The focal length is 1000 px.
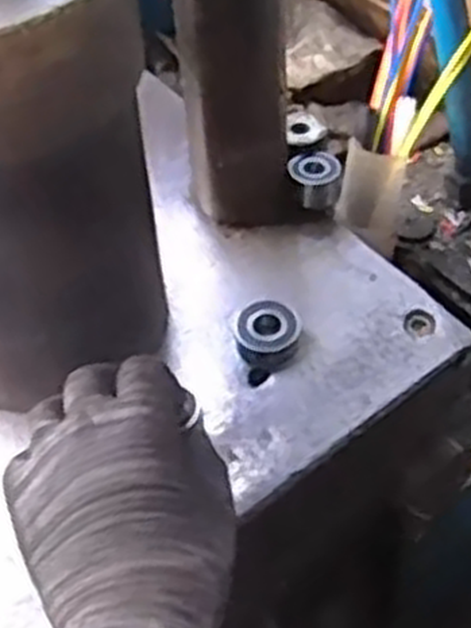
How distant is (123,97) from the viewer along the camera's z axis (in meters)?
0.468

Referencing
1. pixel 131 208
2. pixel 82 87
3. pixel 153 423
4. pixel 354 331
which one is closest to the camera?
pixel 82 87

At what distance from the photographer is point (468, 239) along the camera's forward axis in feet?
2.514

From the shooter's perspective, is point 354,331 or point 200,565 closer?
point 200,565

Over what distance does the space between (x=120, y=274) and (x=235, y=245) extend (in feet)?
0.512

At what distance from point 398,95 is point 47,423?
14.21 inches

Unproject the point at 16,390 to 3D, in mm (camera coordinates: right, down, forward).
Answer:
(-116, 39, 559)

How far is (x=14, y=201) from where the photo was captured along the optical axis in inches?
17.79

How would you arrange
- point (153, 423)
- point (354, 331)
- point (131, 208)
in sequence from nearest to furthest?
point (153, 423)
point (131, 208)
point (354, 331)

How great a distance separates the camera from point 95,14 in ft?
1.331

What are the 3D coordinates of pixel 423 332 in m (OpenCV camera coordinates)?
(0.113, 0.011, 0.606)

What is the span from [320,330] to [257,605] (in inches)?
13.93

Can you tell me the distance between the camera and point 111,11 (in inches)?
16.45

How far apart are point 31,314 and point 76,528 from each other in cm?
10.8

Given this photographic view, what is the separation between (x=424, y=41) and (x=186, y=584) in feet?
1.457

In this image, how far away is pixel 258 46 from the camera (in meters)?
0.582

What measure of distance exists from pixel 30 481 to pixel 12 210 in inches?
5.10

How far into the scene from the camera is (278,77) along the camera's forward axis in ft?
1.972

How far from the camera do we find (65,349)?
0.527m

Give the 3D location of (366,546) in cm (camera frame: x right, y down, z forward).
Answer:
(11.2, 19.4, 87.9)

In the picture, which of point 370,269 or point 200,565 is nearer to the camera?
point 200,565

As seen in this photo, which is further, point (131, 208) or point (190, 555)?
point (131, 208)

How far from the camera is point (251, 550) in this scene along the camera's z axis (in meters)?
0.876
